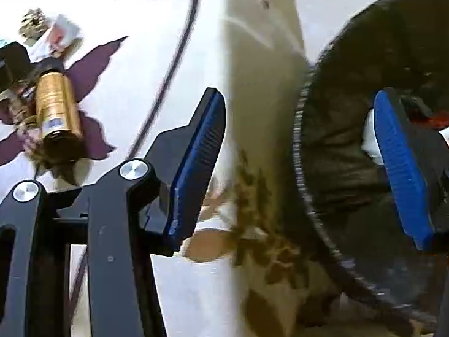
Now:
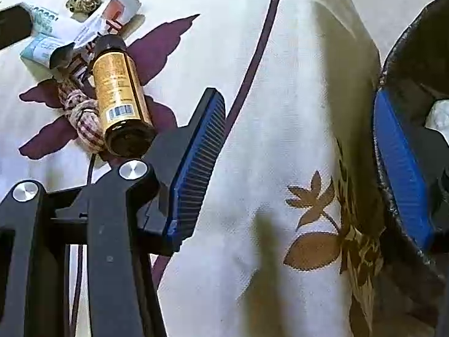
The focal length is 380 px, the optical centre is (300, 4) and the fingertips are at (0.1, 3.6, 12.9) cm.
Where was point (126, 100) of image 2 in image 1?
[59, 113]
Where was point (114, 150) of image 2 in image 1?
[52, 159]
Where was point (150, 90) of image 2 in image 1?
[84, 106]
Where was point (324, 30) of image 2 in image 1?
[233, 47]
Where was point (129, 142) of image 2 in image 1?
[63, 150]
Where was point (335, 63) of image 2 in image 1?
[247, 77]
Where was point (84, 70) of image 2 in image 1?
[32, 90]
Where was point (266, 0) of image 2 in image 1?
[184, 21]
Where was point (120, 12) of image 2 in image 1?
[62, 37]
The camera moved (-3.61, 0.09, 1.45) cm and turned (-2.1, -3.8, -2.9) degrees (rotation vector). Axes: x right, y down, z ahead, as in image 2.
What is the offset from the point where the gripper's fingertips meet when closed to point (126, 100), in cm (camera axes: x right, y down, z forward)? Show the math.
In image 1: (59, 113)
Lens distortion: too large to triangulate
Depth by eye ≈ 15.1 cm
Right of the camera ≈ -7.7 cm
Down from the camera ≈ 4.2 cm
From the fingertips = (right, down, depth) − fingertips = (-7.7, 4.2, 15.1) − (0.1, 3.6, 12.9) = (-7.8, 0.6, 2.2) cm
Would the fingertips close on that exact spot? no
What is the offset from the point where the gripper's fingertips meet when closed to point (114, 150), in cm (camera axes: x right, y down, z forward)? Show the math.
In image 1: (52, 159)
Lens distortion: too large to triangulate
Depth by eye ≈ 14.3 cm
Right of the camera ≈ -8.2 cm
Down from the camera ≈ 6.4 cm
From the fingertips = (right, down, depth) − fingertips = (-8.2, 6.4, 14.3) − (0.1, 3.6, 12.9) = (-8.3, 2.8, 1.4) cm
Would the fingertips close on that exact spot? no
